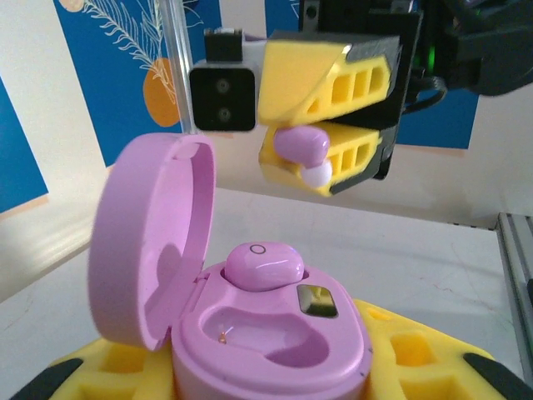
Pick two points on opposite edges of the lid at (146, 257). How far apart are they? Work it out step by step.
Real span ≈ 3.8 cm
Edge pixels: (129, 343), (171, 134)
Apparent span = √((171 - 129)² + (343 - 134)²) = 213 px
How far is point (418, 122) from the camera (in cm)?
64.5
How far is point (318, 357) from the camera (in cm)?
6.3
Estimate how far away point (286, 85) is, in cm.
12.1
